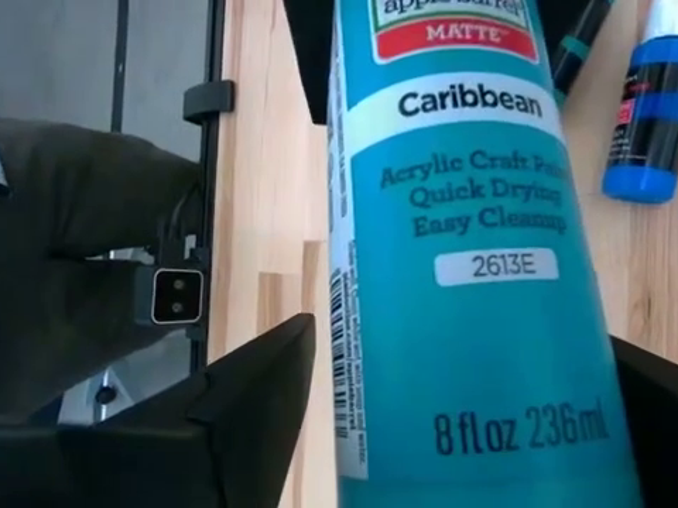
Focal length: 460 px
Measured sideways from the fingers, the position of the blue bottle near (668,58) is 0.121 m right.
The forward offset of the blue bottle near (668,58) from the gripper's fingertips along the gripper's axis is 0.140 m.
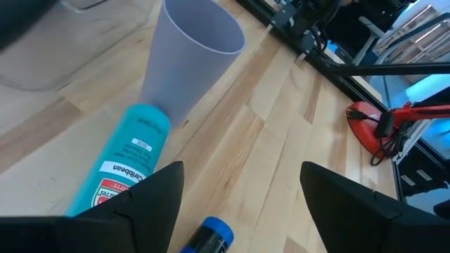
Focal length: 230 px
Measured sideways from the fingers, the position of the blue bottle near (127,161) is 0.089 m left.
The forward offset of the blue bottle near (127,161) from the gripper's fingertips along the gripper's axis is 0.063 m.
